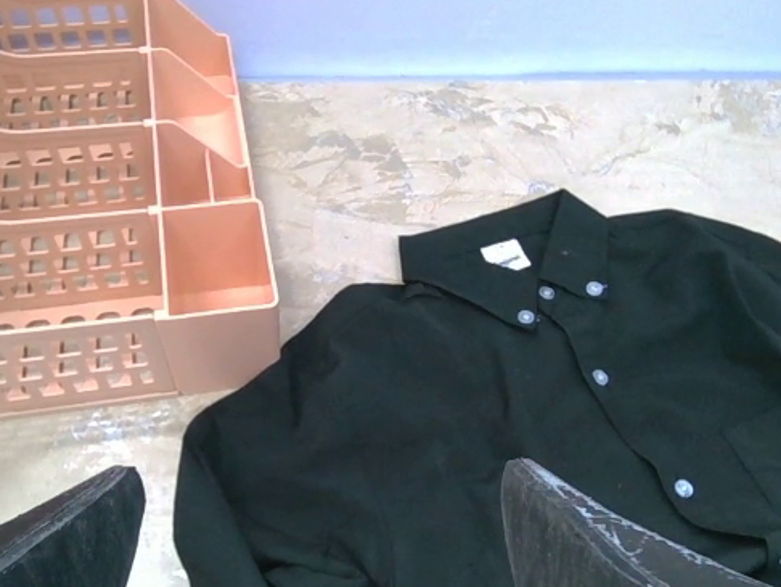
the garment located at <640, 351> forward distance from tips along the gripper's pointing direction: 25.2 cm
the collar located at <445, 264> forward distance from tips along the gripper's pointing direction: 31.8 cm
side shift to align with the collar located at <445, 264>: 7.3 cm to the right
lateral correction for the garment located at <640, 351>: right
